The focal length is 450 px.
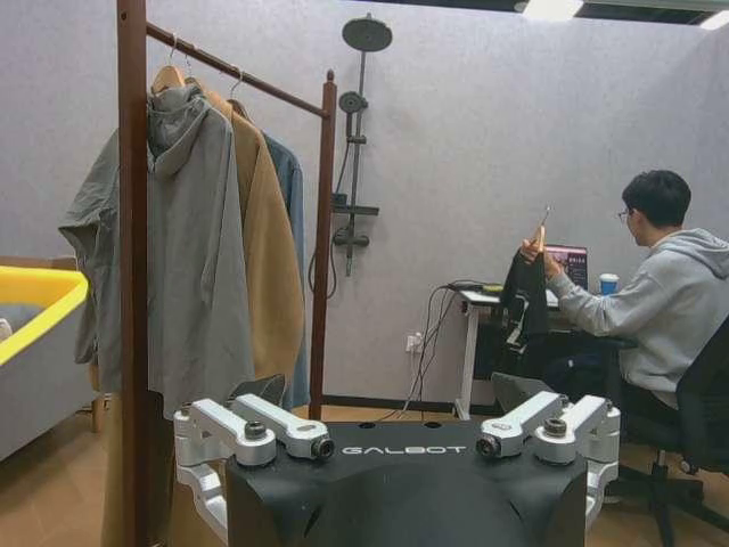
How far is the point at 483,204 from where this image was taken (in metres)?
2.415

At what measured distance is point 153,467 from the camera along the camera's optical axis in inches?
39.70

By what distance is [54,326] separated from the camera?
5.356 ft

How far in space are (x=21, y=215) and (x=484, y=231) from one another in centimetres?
243.9

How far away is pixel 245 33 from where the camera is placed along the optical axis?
91.58 inches

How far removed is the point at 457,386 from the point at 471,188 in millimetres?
1094

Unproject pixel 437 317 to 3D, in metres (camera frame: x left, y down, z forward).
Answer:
(-0.394, 0.205, 2.485)

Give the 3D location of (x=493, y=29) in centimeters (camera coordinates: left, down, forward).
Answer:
(-65.6, -129.4, 230.2)

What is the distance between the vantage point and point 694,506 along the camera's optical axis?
160.9cm

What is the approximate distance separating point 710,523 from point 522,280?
108.6 centimetres

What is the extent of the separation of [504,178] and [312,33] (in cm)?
125.4

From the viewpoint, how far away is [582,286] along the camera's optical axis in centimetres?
225.6

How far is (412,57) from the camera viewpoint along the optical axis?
2.326m

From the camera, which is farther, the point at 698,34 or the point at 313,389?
the point at 698,34

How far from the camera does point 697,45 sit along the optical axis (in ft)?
7.533

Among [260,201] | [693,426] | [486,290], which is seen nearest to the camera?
[260,201]

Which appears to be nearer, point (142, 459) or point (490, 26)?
point (142, 459)

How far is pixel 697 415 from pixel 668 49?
76.52 inches

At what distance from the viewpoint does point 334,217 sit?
2.421 meters

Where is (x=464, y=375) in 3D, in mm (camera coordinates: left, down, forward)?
(-500, 488, 2302)

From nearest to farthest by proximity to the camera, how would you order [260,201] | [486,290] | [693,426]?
[260,201], [693,426], [486,290]

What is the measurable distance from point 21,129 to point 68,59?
0.435 metres
